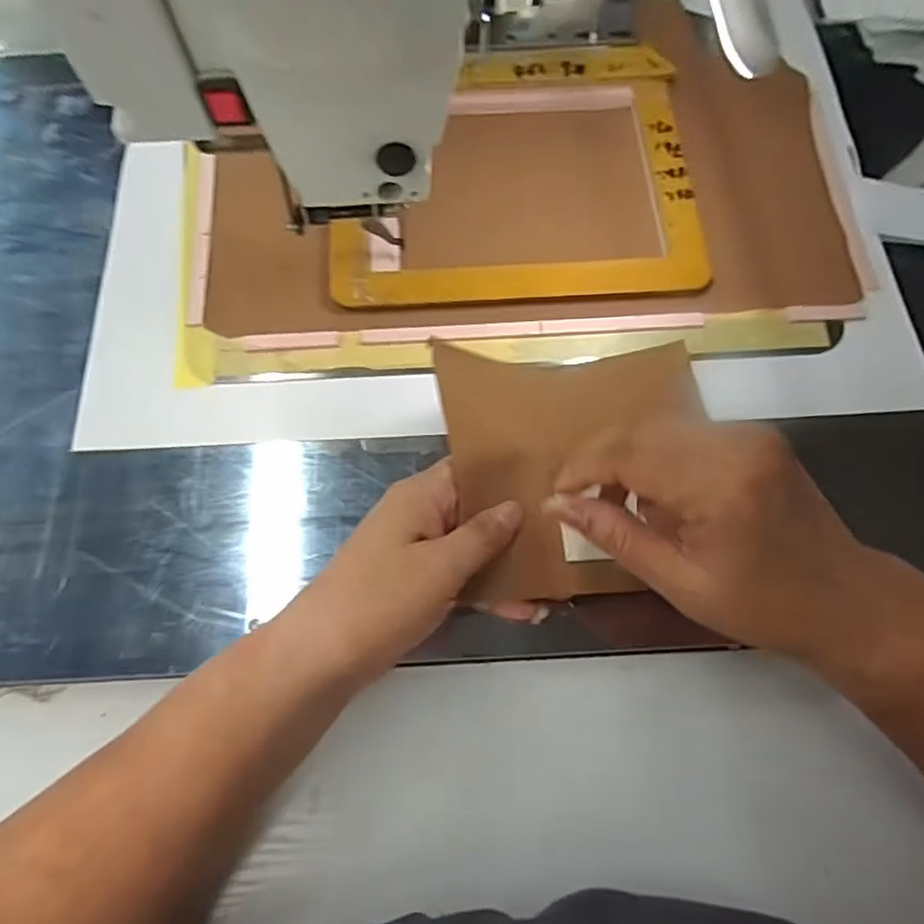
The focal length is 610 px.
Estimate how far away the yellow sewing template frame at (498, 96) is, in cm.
41.0
